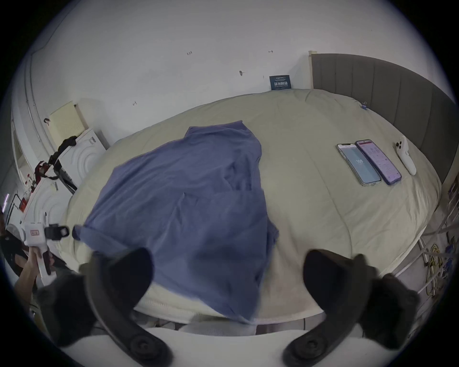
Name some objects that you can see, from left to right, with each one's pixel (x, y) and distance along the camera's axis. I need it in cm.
blue cloth: [196, 201]; 25.4 cm
small blue object: [277, 82]; 85.2 cm

